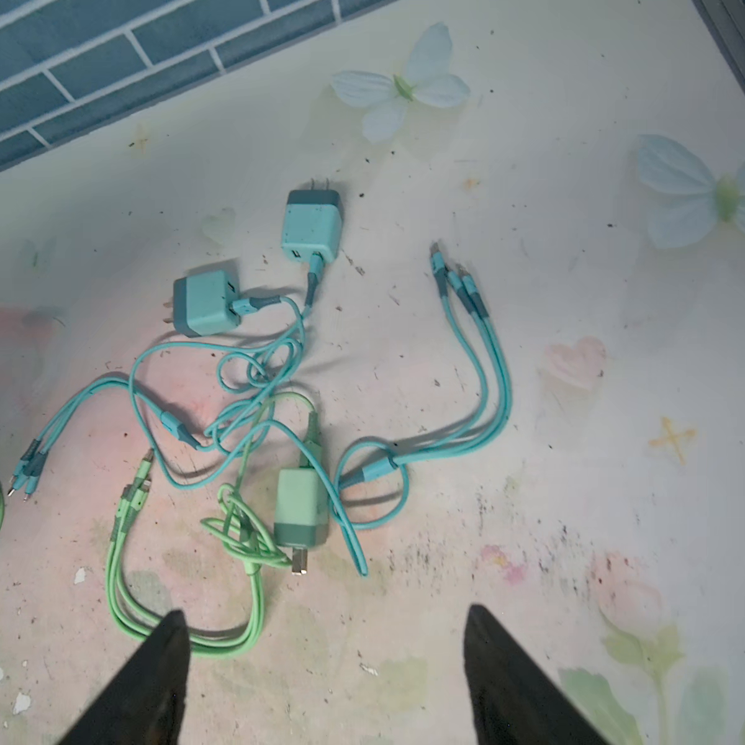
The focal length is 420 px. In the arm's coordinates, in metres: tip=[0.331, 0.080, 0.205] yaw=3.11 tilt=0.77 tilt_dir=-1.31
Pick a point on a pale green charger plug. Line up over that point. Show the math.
Pale green charger plug: at (299, 526)
Going straight down, the gripper lands at: (396, 551)
Error right in the image ≈ -0.054 m
Error up in the image ≈ 0.016 m
Image right, in the arm's axes = (cos(yaw), sin(yaw)) = (cos(3.11), sin(3.11)) = (-1.000, 0.032)
Image up, in the arm's axes = (-sin(yaw), cos(yaw)) = (-0.032, -1.000)
Move = error right × image right + error up × image up = -0.054 × (-1.000, 0.032) + 0.016 × (-0.032, -1.000) = (0.053, -0.018) m
Goal = tip + move = (0.331, 0.080) + (0.053, -0.018) = (0.384, 0.062) m
Distance to move = √(0.053² + (-0.018)²) = 0.056 m
Lined up before the move (within 0.02 m)? 0.056 ≥ 0.02, so no
